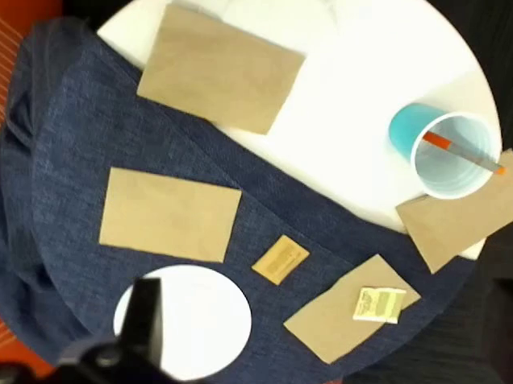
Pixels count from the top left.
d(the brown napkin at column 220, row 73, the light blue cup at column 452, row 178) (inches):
11.2
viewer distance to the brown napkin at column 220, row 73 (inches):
26.5
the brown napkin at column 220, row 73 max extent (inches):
6.4
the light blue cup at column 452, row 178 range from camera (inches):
25.9
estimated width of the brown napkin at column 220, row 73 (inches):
4.1
